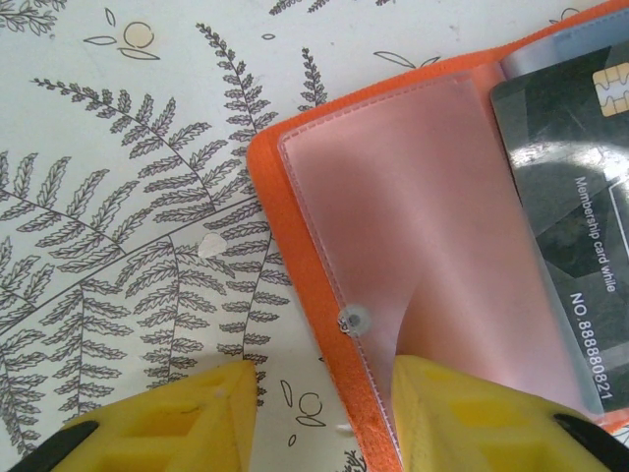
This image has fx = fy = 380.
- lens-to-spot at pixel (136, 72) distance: 9.8 cm
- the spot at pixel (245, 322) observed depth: 9.6 cm
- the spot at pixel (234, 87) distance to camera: 10.0 cm
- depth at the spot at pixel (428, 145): 9.4 cm
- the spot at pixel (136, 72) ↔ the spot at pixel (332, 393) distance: 9.7 cm
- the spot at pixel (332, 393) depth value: 9.7 cm
